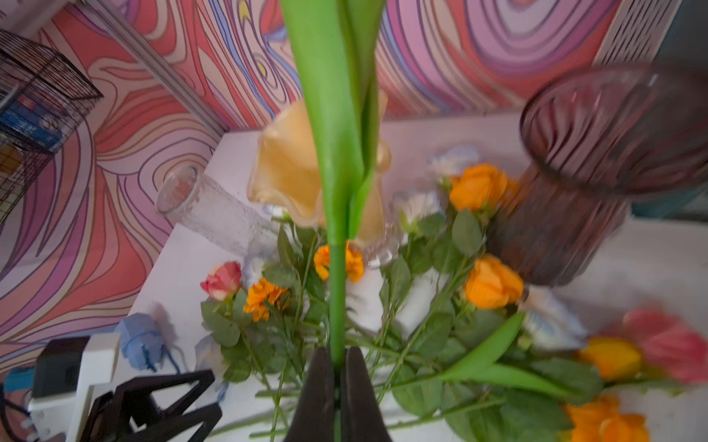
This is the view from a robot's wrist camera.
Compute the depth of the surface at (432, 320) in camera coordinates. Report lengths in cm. Approx. 31.0 cm.
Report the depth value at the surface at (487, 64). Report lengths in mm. Approx. 411 mm.
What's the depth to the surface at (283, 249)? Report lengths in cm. Approx. 38.1 cm.
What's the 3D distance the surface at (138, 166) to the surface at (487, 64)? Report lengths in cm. Approx. 77.5 cm.
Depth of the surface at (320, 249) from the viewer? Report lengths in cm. Approx. 38.9 cm.
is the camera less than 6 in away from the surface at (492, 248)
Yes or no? No.
